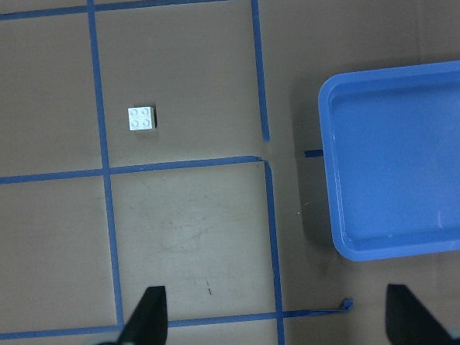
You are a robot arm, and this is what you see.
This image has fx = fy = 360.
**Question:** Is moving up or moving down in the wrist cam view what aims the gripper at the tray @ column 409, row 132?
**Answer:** up

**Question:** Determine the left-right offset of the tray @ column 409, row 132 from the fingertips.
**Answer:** right 22.3 centimetres

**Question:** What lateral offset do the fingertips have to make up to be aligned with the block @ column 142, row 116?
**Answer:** left 17.4 centimetres

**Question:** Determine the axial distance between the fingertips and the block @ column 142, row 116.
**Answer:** 38.5 centimetres

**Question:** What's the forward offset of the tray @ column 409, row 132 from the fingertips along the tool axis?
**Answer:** 37.9 centimetres

